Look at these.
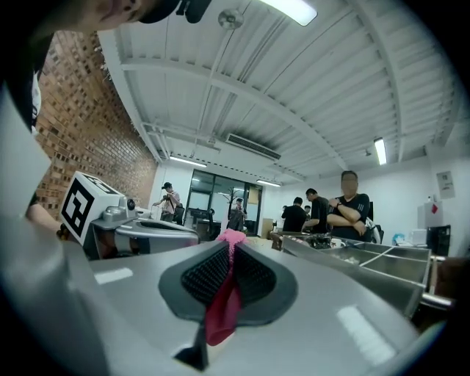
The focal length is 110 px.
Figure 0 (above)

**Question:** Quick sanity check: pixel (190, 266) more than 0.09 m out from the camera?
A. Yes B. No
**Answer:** B

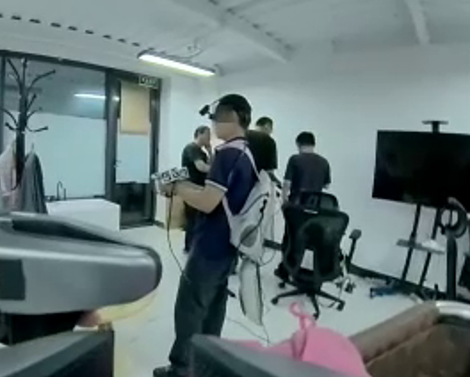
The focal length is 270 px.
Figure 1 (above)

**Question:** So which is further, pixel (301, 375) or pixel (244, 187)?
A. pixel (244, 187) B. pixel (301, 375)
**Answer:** A

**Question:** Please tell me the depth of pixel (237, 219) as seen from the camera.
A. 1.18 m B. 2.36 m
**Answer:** A

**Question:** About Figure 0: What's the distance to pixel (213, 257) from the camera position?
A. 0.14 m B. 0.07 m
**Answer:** B

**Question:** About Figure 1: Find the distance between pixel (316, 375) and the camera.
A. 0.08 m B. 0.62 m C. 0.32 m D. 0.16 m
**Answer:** A

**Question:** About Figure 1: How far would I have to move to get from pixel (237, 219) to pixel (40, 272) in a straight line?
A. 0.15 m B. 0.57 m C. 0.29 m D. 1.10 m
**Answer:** D

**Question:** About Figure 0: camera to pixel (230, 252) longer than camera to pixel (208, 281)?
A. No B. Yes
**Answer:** B

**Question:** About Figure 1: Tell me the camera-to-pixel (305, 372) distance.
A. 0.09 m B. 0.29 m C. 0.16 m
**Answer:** A

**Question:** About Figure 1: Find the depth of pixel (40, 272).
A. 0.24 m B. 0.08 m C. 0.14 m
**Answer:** B

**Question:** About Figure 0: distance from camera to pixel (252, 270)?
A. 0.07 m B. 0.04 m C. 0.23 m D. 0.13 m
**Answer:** A

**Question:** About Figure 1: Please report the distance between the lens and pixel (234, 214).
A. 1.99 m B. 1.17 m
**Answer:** B

